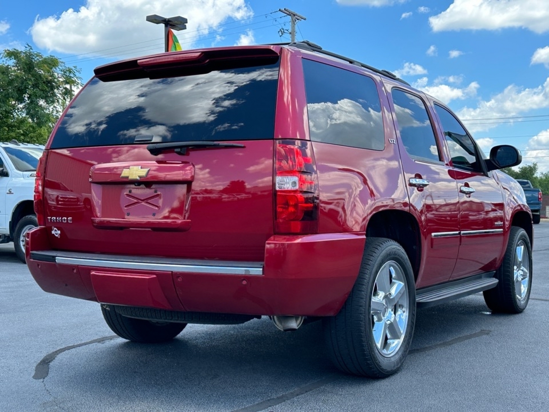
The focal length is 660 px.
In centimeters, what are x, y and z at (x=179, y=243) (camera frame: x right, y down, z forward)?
(-50, 20, 349)

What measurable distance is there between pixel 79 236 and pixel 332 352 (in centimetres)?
160

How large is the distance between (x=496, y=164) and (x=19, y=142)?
831 cm

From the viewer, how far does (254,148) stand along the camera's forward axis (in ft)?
11.1

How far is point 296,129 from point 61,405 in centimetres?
187

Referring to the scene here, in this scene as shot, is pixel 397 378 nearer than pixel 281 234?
No

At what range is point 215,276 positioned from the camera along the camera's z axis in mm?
3318

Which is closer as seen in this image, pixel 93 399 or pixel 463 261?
pixel 93 399

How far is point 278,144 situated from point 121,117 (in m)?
1.07

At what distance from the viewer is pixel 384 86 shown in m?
4.50

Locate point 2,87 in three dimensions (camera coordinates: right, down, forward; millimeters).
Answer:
(-9527, -4148, 23125)

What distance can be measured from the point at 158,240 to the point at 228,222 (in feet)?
1.41

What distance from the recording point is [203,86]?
12.1 feet

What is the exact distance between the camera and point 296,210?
10.8ft

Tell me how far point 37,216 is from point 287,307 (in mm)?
1733

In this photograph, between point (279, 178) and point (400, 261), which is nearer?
point (279, 178)

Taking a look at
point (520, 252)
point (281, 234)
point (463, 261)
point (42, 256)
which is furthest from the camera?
point (520, 252)

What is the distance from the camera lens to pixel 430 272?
4.66 metres

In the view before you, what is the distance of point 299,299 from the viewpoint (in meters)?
3.34

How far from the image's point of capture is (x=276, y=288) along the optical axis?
328 cm

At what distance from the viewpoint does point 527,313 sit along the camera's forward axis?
20.1 feet

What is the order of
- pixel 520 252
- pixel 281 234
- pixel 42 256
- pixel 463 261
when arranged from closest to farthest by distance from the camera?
1. pixel 281 234
2. pixel 42 256
3. pixel 463 261
4. pixel 520 252

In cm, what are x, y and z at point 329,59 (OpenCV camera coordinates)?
(33, -88, 398)
